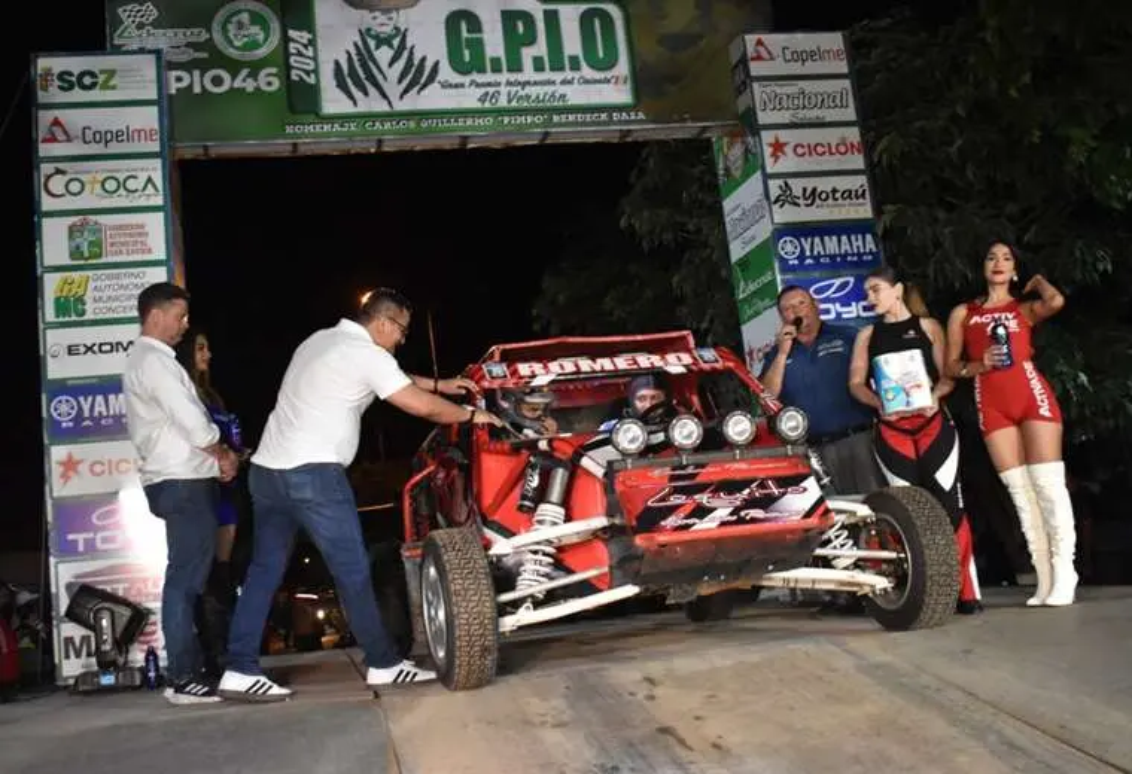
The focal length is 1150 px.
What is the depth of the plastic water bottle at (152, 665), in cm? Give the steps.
Opposite edges: (153, 646), (151, 689)
Real size ≈ 26.2 cm
Size in pixels = √((153 - 151)² + (689 - 646)²) = 43 px
Distance = focal length × real size / size in pixels = 1150 × 26.2 / 43 = 700.7 cm
